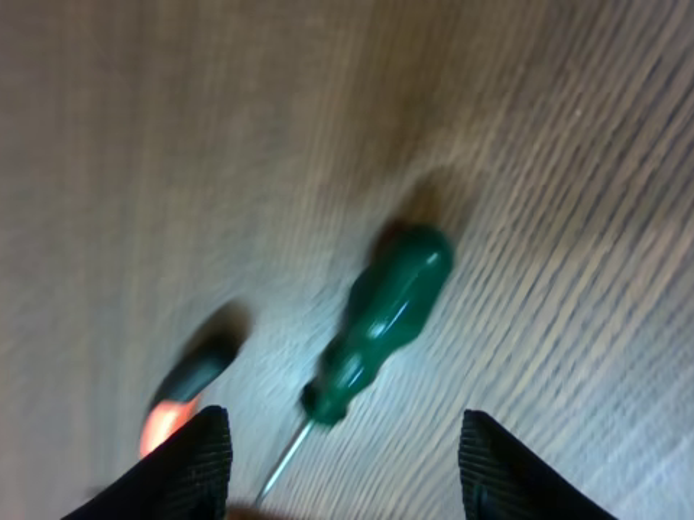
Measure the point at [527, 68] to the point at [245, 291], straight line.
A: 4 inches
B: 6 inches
A
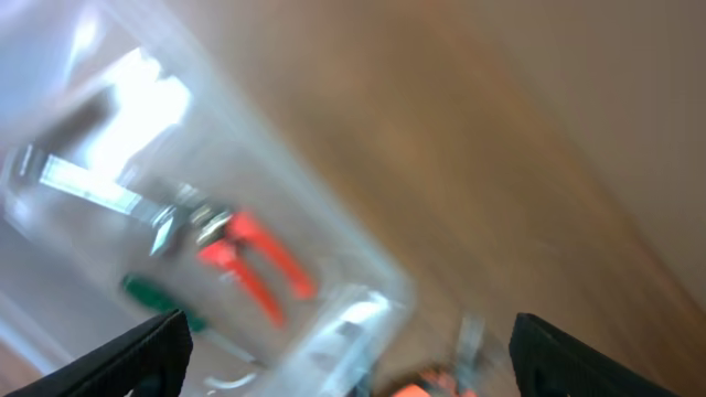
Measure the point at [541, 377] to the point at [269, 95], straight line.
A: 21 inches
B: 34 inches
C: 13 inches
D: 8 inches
C
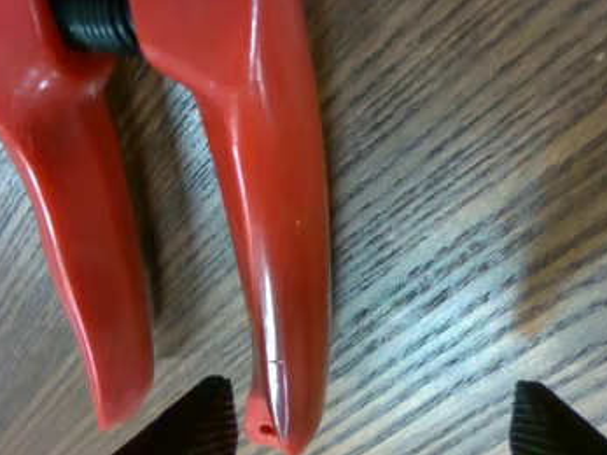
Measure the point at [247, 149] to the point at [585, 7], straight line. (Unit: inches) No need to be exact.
2 inches
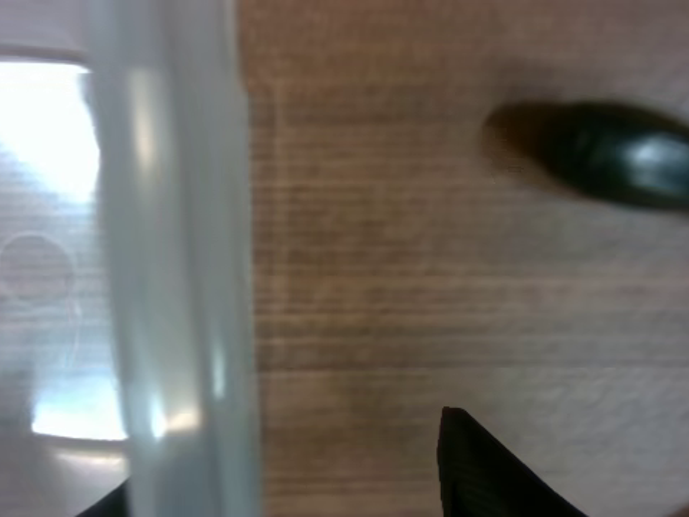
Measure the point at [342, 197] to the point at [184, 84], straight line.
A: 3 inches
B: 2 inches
B
